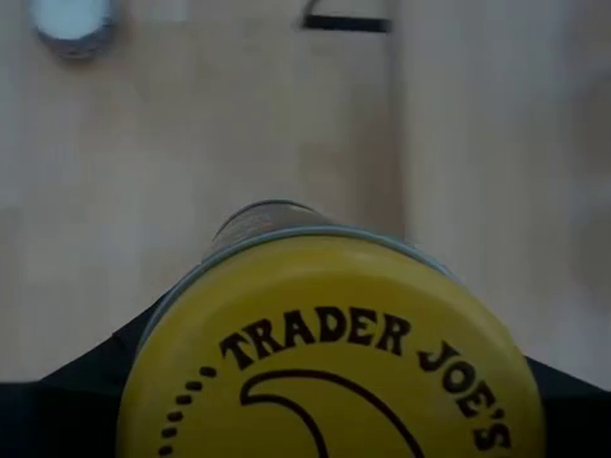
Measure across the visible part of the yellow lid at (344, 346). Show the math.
Real size ≈ 4.7 cm
Edges: (141, 347), (514, 346)
Size in pixels = √((514 − 141)² + (347 − 346)²) = 373 px
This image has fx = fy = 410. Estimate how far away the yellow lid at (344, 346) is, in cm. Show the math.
Distance = focal length × real size / size in pixels = 410 × 4.7 / 373 = 5.2 cm
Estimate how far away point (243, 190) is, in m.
0.333
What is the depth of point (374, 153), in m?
0.350
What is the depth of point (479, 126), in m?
0.206
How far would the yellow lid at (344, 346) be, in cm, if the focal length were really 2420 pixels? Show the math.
Distance = focal length × real size / size in pixels = 2420 × 4.7 / 373 = 30.5 cm
